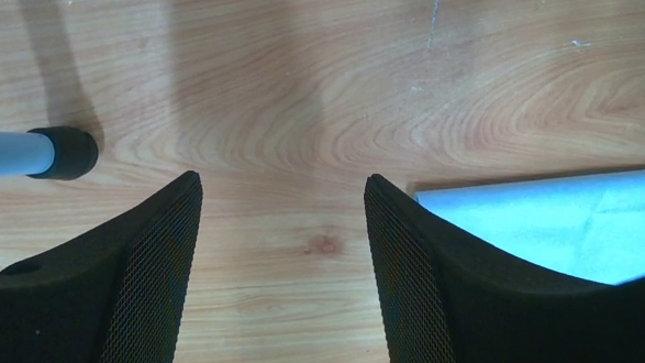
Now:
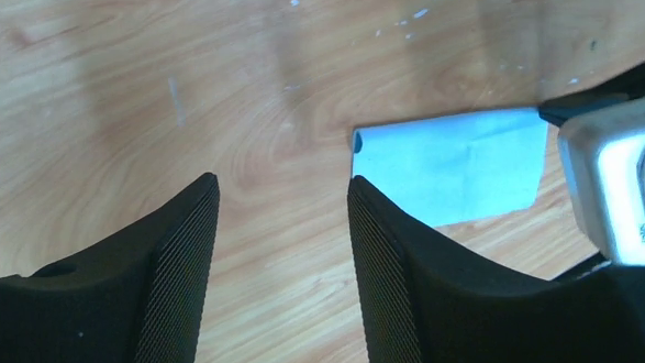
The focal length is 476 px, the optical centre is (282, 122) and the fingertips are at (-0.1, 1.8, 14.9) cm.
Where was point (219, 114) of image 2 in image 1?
[478, 49]
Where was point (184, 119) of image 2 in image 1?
[435, 42]
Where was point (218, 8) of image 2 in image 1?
out of view
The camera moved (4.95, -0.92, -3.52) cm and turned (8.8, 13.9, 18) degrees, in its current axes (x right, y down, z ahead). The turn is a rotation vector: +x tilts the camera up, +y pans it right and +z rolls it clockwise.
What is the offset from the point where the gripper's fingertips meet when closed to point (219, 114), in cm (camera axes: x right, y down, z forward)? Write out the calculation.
In image 1: (478, 49)
Lens distortion: small
Without the rotation = (478, 49) rotated by (-8.8, -13.9, -18) degrees = (334, 89)
Shift in x = 334 − 219 = 115 px
Pixels from centre = 334 − 282 = 52 px
Depth = (focal length × move right − pixels from centre × move ahead) ÷ shift = (476 × 4.95 − 52 × (-3.52)) ÷ 115 = (2356.2 − (-183.04)) ÷ 115 = 2539.24 ÷ 115 = 22.1 cm
Right of the camera = (x − centre x) × depth ÷ focal length = (219 − 282) × 22.1 ÷ 476 = -2.9 cm
Down from the camera = (y − centre y) × depth ÷ focal length = (114 − 122) × 22.1 ÷ 476 = -0.4 cm
From the fingertips = (right, down, depth) − fingertips = (-2.9, -0.4, 22.1) − (-0.1, 1.8, 14.9) = (-2.8, -2.2, 7.2) cm
Is that point where the fingertips would close? no
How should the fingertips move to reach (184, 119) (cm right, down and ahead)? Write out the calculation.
In image 1: (435, 42)
Lens distortion: small
Without the rotation = (435, 42) rotated by (-8.8, -13.9, -18) degrees = (296, 94)
Shift in x = 296 − 184 = 112 px
Pixels from centre = 296 − 282 = 14 px
Depth = (focal length × move right − pixels from centre × move ahead) ÷ shift = (476 × 4.95 − 14 × (-3.52)) ÷ 112 = (2356.2 − (-49.28)) ÷ 112 = 2405.48 ÷ 112 = 21.5 cm
Right of the camera = (x − centre x) × depth ÷ focal length = (184 − 282) × 21.5 ÷ 476 = -4.4 cm
Down from the camera = (y − centre y) × depth ÷ focal length = (119 − 122) × 21.5 ÷ 476 = -0.1 cm
From the fingertips = (right, down, depth) − fingertips = (-4.4, -0.1, 21.5) − (-0.1, 1.8, 14.9) = (-4.3, -1.9, 6.6) cm
Is that point where the fingertips would close? no
